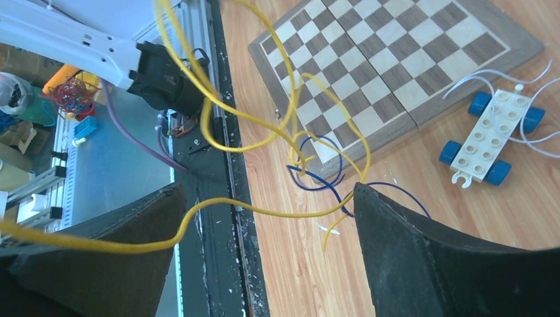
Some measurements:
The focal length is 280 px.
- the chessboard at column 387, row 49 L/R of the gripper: right
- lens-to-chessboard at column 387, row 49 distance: 15 inches
